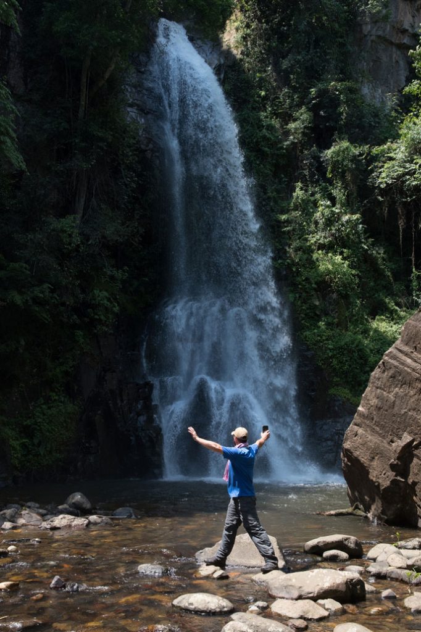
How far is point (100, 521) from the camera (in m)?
8.945
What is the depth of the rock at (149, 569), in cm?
621.9
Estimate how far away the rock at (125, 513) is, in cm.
955.5
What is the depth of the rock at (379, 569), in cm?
600.4
